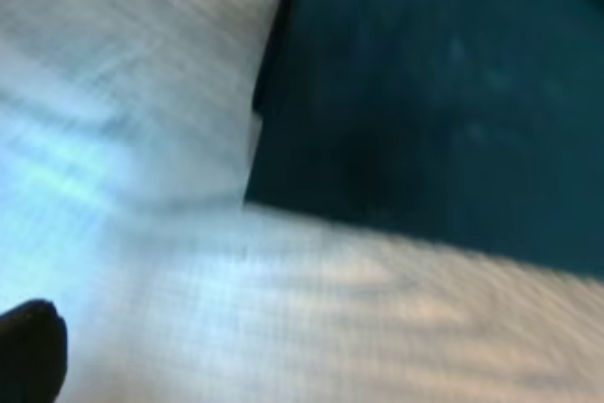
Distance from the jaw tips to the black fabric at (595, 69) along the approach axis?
Close to 0.083 m.
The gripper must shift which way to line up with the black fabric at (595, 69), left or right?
Pretty sure it's right.
